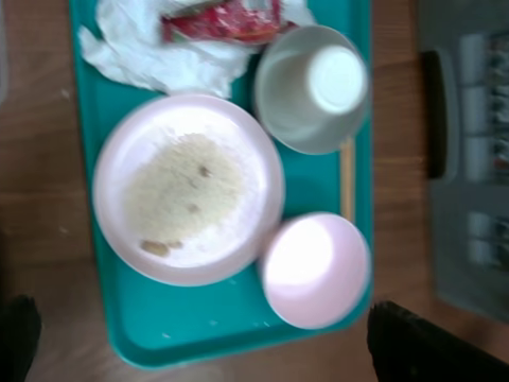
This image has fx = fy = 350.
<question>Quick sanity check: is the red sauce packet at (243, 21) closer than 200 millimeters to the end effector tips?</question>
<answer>no</answer>
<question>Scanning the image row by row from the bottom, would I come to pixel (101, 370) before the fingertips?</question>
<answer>Yes.</answer>
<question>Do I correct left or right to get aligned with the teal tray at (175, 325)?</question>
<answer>I'm going with left.</answer>
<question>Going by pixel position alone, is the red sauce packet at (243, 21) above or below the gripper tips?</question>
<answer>In the photo, the red sauce packet at (243, 21) is above the gripper tips.</answer>
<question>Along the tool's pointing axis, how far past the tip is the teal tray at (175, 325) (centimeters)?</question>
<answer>19.5 centimeters in the pointing direction.</answer>
